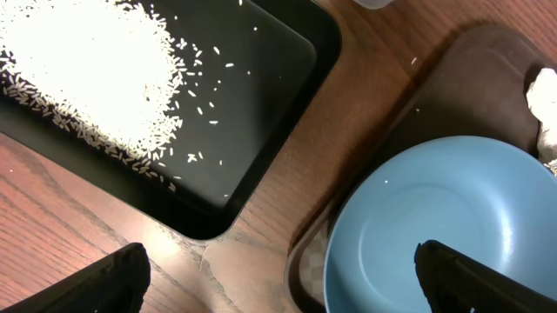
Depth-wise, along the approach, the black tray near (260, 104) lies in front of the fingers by 16 centimetres.
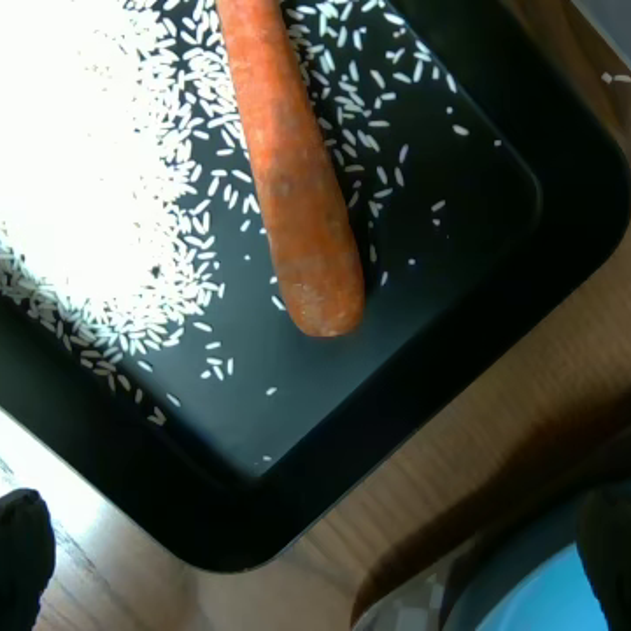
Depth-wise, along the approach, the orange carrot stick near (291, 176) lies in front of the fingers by 11 centimetres.
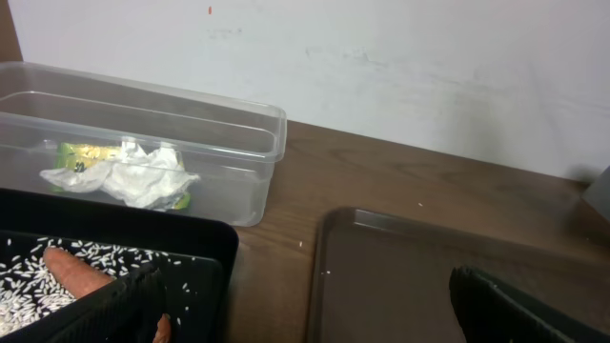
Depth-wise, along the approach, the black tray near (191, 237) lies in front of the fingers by 16 centimetres.
